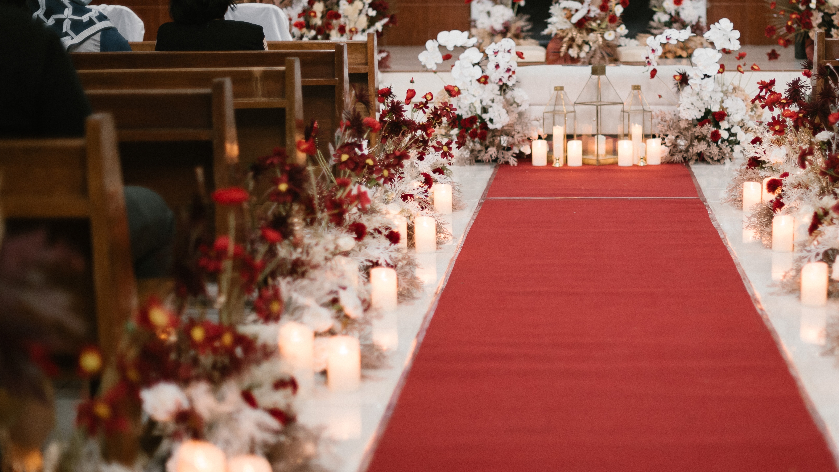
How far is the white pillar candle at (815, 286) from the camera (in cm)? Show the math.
Edge pixels: (814, 261), (813, 306)
Physical size ~ 16.2 cm
Apparent size = sqrt((814 - 813)**2 + (306 - 261)**2) = 45 px
Focal length ~ 1150 px
Depth = focal length * physical size / apparent size = 1150 * 16.2 / 45 = 414.0 cm
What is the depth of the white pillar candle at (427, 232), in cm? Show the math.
Edge pixels: (424, 216), (425, 252)
Physical size ~ 16.3 cm
Apparent size = sqrt((425 - 424)**2 + (252 - 216)**2) = 36 px
Depth = focal length * physical size / apparent size = 1150 * 16.3 / 36 = 520.7 cm
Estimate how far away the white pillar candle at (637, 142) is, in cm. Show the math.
Edge pixels: (636, 123), (640, 165)
Physical size ~ 29.0 cm
Apparent size = sqrt((640 - 636)**2 + (165 - 123)**2) = 42 px
Depth = focal length * physical size / apparent size = 1150 * 29.0 / 42 = 794.0 cm
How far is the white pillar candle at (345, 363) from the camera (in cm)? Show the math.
Edge pixels: (344, 335), (344, 392)
Physical size ~ 16.3 cm
Apparent size = 392 - 335 = 57 px
Depth = focal length * physical size / apparent size = 1150 * 16.3 / 57 = 328.9 cm
